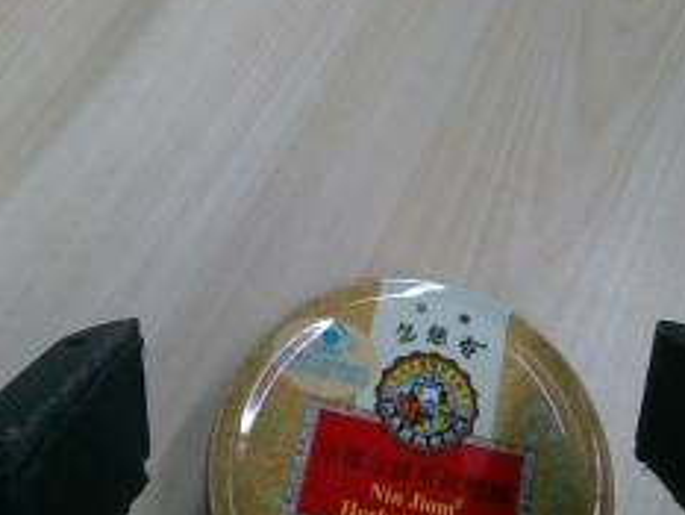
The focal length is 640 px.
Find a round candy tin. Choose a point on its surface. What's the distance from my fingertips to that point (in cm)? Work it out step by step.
Where the fingertips would meet: pixel (392, 357), depth: about 11.4 cm
Round candy tin: pixel (410, 469), depth: about 11.0 cm
Forward = object depth - fingertip depth = 11.0 - 11.4 = -0.4 cm
Right of the fingertips: about 0.3 cm
Down from the fingertips: about 1.9 cm
Total distance = sqrt(forward^2 + right^2 + down^2) = sqrt((-0.4)^2 + 0.3^2 + 1.9^2) = 2.0 cm
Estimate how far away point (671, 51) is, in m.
0.183
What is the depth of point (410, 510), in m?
0.107
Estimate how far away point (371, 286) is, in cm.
12.1
